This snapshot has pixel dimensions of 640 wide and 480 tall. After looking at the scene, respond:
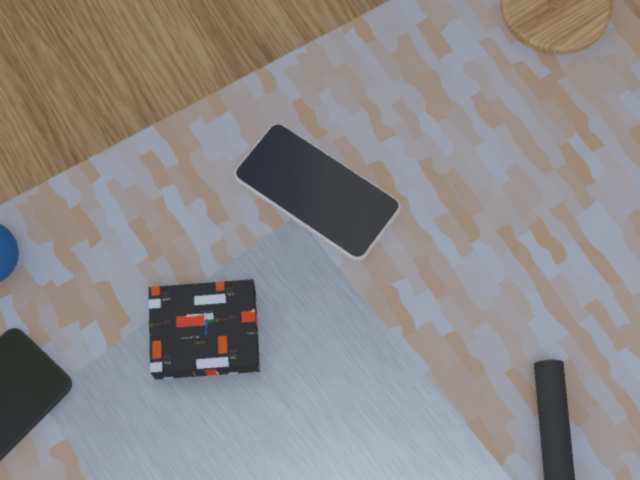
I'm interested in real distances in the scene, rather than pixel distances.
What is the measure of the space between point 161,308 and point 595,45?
476 mm

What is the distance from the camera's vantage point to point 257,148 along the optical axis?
96.8cm

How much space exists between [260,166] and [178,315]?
0.161 metres

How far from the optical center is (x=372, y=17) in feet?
3.357

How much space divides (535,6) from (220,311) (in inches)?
16.47

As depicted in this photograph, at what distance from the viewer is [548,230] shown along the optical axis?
94.5cm

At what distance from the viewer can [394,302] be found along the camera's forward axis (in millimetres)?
924

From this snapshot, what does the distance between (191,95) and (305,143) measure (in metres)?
0.826

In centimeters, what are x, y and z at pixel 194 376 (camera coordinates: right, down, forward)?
(-10.6, 11.6, 90.1)

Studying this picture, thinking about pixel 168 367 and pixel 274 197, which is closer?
pixel 168 367

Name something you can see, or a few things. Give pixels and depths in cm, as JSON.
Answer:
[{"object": "phone", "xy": [317, 191], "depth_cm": 95.2}]

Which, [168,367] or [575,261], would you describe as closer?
[168,367]

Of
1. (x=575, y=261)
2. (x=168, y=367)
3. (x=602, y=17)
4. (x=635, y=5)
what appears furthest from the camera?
(x=635, y=5)

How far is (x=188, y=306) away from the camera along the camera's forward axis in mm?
895

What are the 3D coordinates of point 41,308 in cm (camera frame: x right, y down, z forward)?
(-24.2, 6.0, 92.7)

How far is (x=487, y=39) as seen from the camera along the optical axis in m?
1.013

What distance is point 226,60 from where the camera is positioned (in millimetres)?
1778

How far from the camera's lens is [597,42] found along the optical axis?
1010 mm
